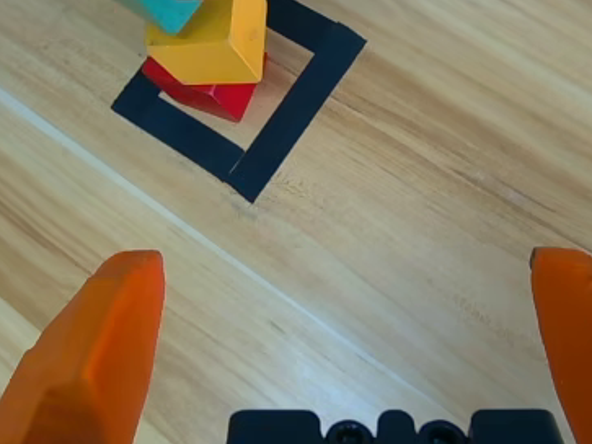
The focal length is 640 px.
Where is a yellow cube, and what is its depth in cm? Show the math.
Location: (219, 49)
Edges: (173, 75), (264, 6)
Size in the image = √((264 − 173)² + (75 − 6)²) = 114 px
Physical size ≈ 5.1 cm
Distance from the camera = focal length × physical size ÷ size in the image = 640 × 5.1 ÷ 114 = 28.6 cm
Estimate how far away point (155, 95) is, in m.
0.347
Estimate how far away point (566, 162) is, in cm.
29.7
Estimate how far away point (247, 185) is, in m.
0.327
